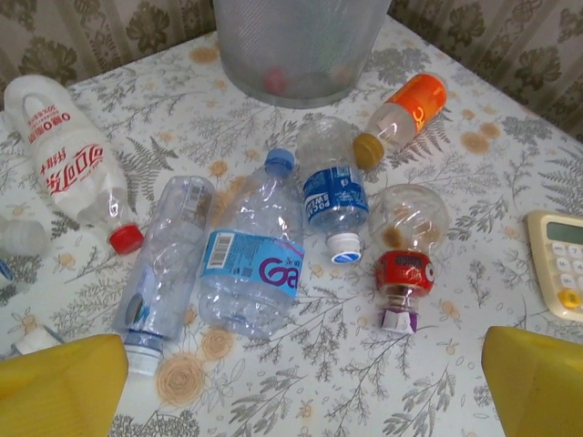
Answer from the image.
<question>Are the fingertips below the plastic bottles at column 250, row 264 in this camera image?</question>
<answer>Yes.</answer>
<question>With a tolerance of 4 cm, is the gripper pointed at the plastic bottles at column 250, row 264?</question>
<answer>no</answer>
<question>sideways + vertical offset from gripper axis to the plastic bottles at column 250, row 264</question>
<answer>The gripper should go 41 mm left and 100 mm down.</answer>
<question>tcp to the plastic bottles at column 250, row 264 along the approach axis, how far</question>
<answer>The plastic bottles at column 250, row 264: 193 mm.</answer>
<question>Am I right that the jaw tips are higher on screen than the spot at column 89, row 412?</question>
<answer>Yes.</answer>
